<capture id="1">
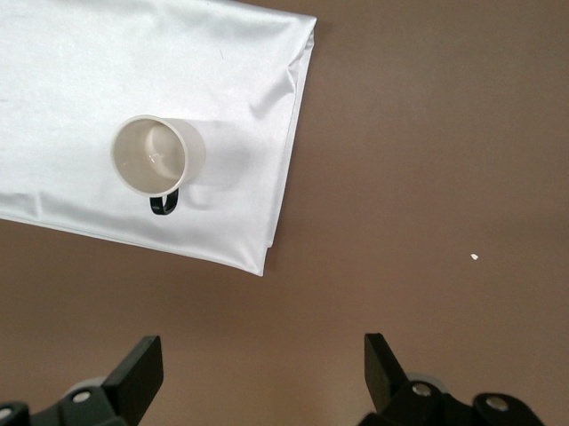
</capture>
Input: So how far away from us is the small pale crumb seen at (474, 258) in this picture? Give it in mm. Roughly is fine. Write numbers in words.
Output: Four hundred ninety-seven millimetres.
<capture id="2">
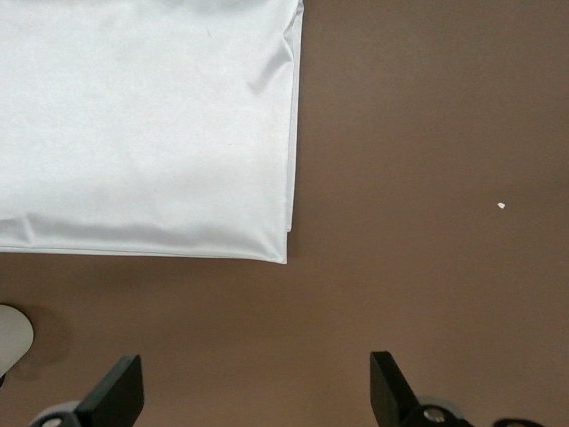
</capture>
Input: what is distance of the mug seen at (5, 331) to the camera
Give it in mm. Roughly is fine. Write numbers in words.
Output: Five hundred five millimetres.
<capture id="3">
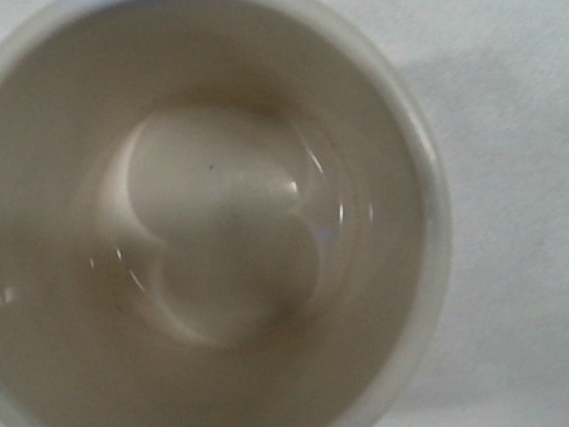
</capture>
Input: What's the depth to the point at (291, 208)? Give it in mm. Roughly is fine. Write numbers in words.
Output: One hundred eighty-two millimetres.
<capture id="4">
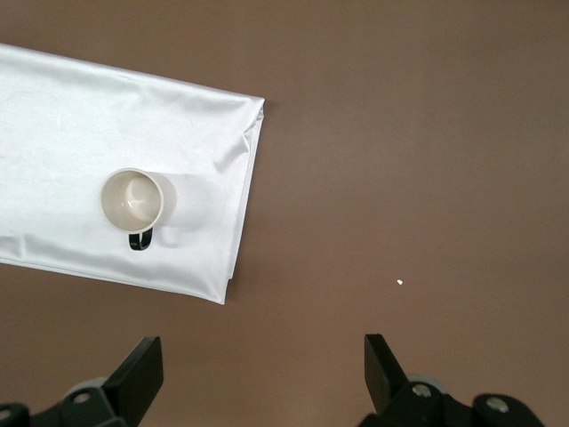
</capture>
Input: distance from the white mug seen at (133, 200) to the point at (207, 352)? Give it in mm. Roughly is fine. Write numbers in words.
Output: Two hundred ninety-four millimetres.
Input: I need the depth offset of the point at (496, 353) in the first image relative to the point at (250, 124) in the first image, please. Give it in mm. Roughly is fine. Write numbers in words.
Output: Seventy-three millimetres.
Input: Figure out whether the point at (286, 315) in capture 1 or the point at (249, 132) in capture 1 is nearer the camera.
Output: The point at (249, 132) in capture 1.
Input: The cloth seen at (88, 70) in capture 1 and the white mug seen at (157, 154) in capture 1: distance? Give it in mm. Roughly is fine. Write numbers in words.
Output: One hundred forty millimetres.
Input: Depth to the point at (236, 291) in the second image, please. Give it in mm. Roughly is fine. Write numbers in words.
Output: Five hundred fifty-three millimetres.
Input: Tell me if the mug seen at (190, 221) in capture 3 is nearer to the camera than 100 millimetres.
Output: No.
